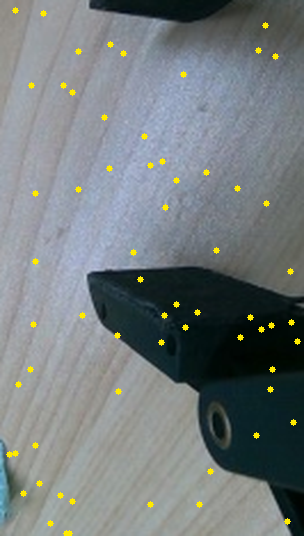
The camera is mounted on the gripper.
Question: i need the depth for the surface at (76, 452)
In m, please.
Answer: ~0.130 metres

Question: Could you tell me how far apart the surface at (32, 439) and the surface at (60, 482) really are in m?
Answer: ~0.012 metres

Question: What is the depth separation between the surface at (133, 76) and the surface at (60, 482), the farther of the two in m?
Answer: ~0.025 metres

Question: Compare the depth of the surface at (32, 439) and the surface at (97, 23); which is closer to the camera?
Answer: the surface at (97, 23)

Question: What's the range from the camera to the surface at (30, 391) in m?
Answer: ~0.133 metres

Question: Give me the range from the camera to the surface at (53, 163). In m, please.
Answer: ~0.120 metres

